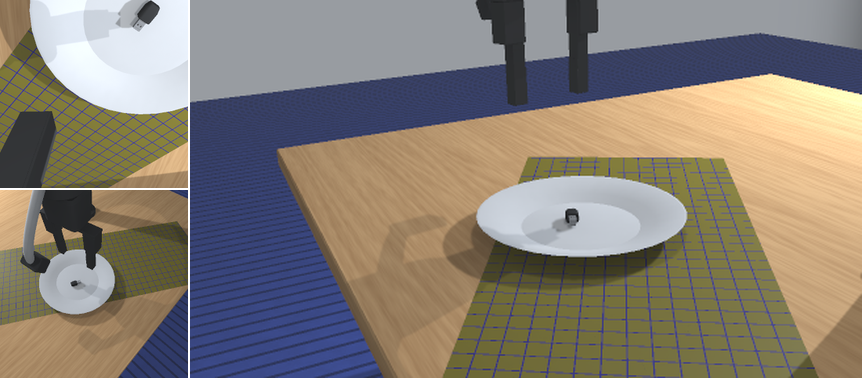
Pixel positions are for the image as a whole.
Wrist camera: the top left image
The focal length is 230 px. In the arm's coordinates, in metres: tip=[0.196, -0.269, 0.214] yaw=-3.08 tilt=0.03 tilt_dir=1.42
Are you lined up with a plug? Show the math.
Plug: pixel (146, 15)
Spot straight below the gripper: (120, 10)
Gap right in the picture ~ 0.025 m
Gap up in the picture ~ -0.002 m
Picture right, in the arm's axes = (cos(yaw), sin(yaw)) = (cos(-3.08), sin(-3.08)) = (-0.998, -0.062)
Picture up, in the arm's axes = (-sin(yaw), cos(yaw)) = (0.062, -0.998)
Move = gap right * picture right + gap up * picture up = 0.025 * (-0.998, -0.062) + (-0.002) * (0.062, -0.998) = (-0.025, 0.000) m
Goal = tip + move = (0.196, -0.269) + (-0.025, 0.000) = (0.171, -0.269) m
Distance to move = sqrt((-0.025)**2 + 0.000**2) = 0.025 m
Lined up (within 0.02 m)? 0.025 >= 0.02, so no
